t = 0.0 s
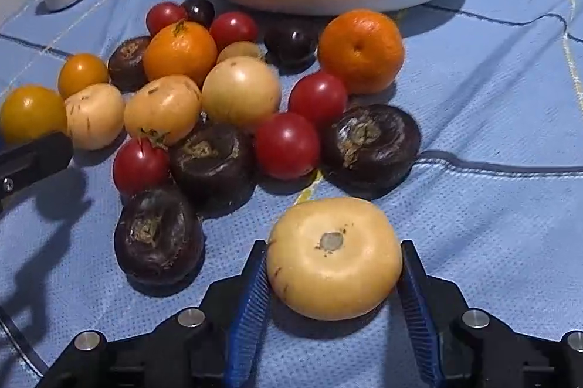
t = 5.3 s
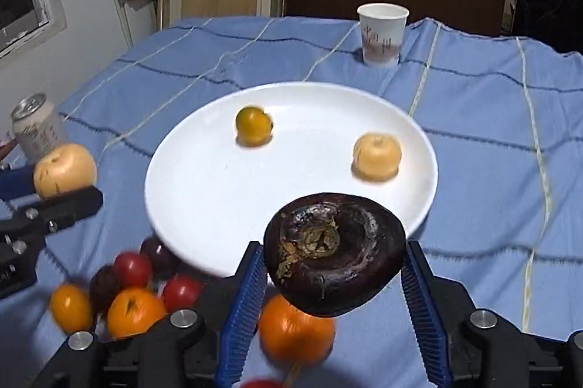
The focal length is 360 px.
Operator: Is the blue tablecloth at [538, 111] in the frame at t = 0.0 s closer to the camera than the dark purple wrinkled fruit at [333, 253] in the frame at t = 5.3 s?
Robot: no
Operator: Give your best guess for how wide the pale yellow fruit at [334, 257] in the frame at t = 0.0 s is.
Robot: approximately 4.1 centimeters
